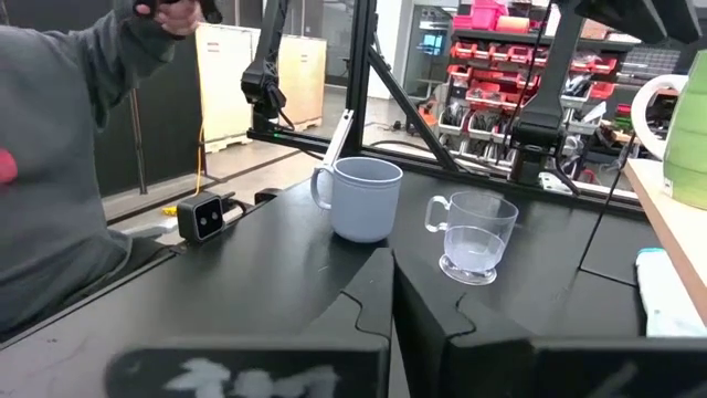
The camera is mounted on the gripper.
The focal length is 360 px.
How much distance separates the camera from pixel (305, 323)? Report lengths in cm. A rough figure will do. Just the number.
32
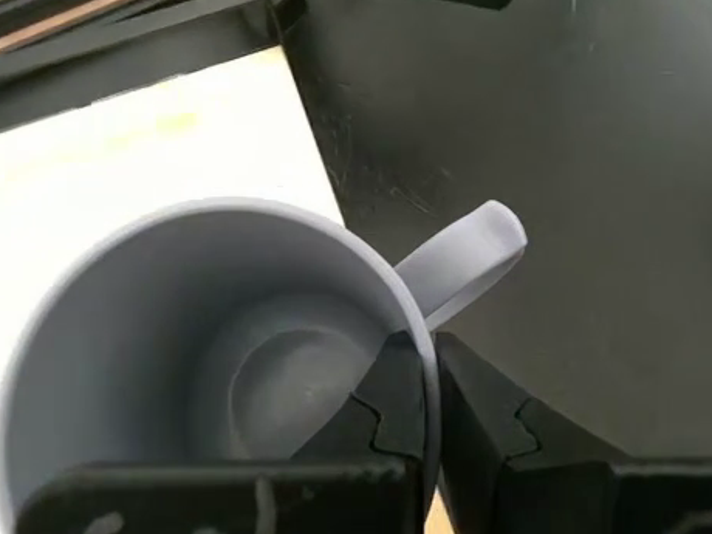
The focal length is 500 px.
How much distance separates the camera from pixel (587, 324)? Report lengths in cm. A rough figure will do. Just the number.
34
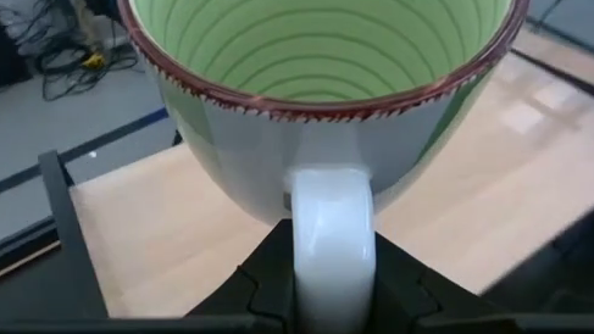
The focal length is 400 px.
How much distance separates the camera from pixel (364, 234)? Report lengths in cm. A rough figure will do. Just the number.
7
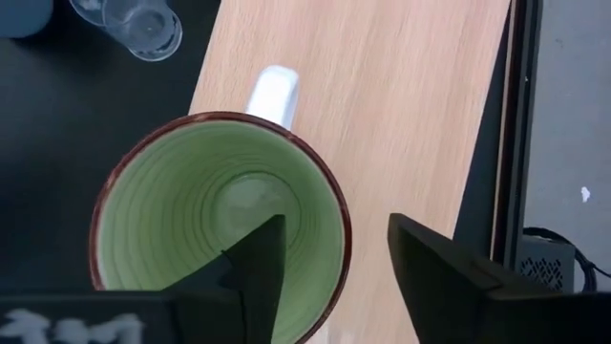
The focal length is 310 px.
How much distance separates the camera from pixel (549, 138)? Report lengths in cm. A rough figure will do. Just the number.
122
